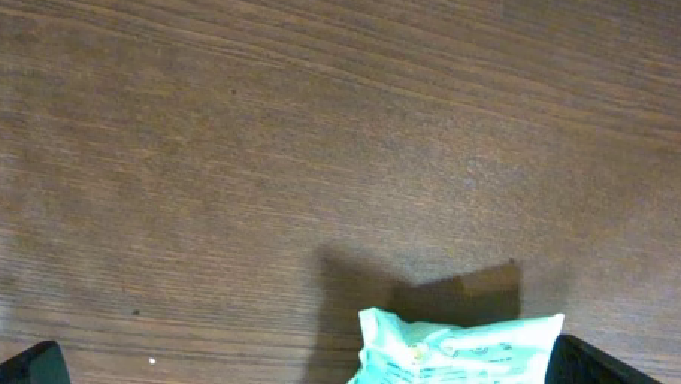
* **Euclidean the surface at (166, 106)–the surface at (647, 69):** 27.1 centimeters
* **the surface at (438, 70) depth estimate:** 26.3 centimeters
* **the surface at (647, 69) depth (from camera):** 29.0 centimeters
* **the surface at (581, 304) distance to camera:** 30.8 centimeters
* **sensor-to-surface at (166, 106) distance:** 23.7 centimeters
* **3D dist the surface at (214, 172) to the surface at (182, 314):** 7.9 centimeters
